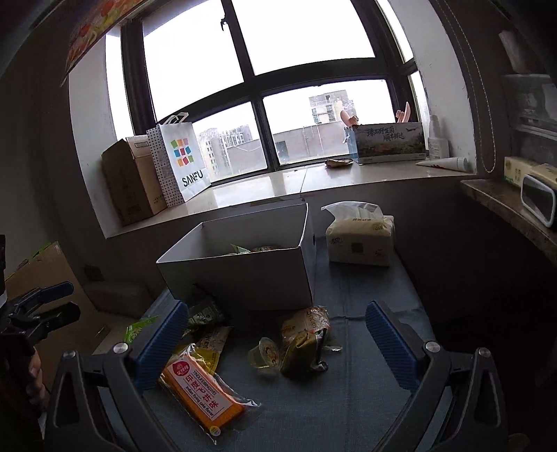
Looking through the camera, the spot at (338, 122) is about 0.928 meters away.
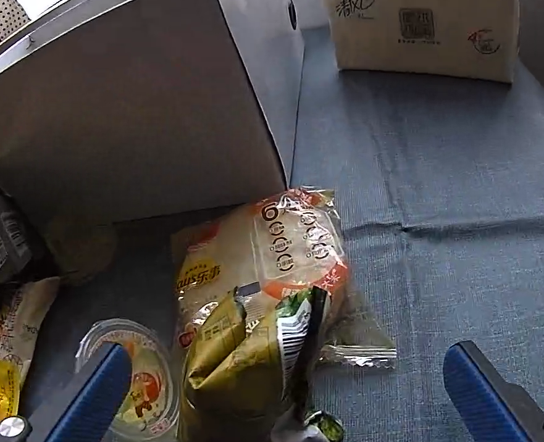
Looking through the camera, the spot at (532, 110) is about 0.194 meters away.
